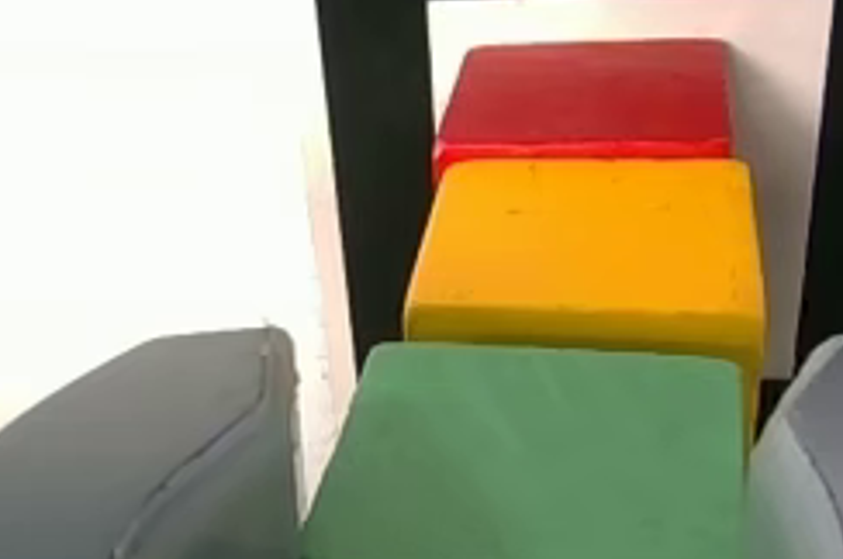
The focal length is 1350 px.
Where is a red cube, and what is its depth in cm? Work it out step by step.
Location: (578, 101)
Endpoints: (447, 111), (726, 94)
Span in pixels = sqrt((726 - 447)**2 + (111 - 94)**2) = 280 px
Real span ~ 4.0 cm
Depth = focal length * real span / span in pixels = 1350 * 4.0 / 280 = 19.3 cm
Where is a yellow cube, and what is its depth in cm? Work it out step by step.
Location: (595, 257)
Endpoints: (434, 217), (766, 298)
Span in pixels = sqrt((766 - 434)**2 + (298 - 217)**2) = 342 px
Real span ~ 4.3 cm
Depth = focal length * real span / span in pixels = 1350 * 4.3 / 342 = 17.0 cm
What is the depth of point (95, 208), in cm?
24.9
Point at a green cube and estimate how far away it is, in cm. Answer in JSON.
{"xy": [526, 526], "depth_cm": 11.8}
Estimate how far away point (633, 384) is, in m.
0.133
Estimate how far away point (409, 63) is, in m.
0.220
